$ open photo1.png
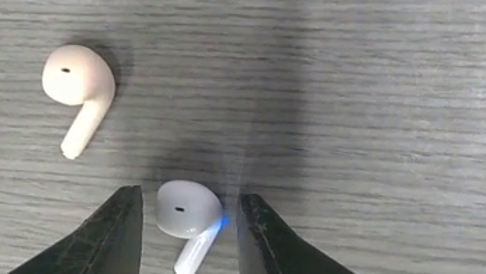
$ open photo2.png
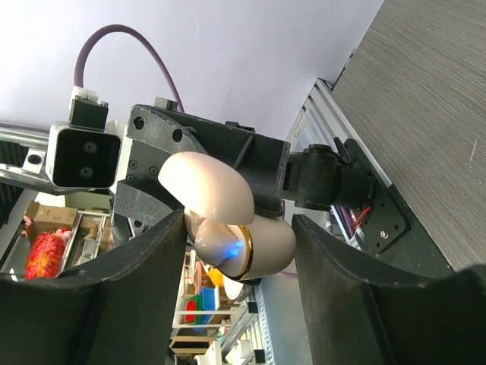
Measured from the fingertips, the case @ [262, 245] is 4.9 centimeters away.
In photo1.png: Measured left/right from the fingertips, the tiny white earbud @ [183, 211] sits 0.1 centimeters to the left.
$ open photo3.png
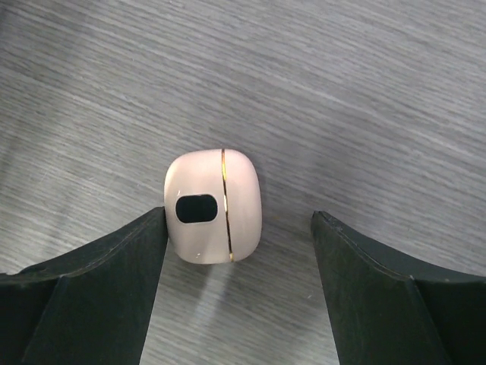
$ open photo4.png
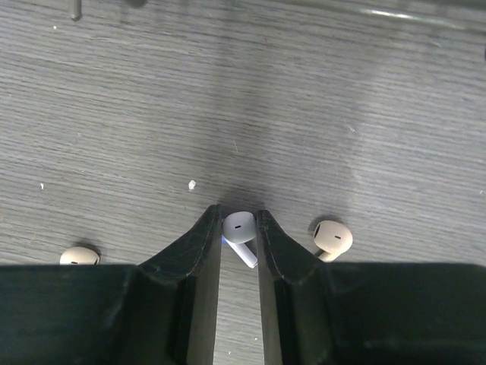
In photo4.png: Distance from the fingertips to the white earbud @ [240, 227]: 0.7 centimeters.
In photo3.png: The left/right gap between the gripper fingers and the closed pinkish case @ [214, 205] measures 1.1 centimeters to the left.
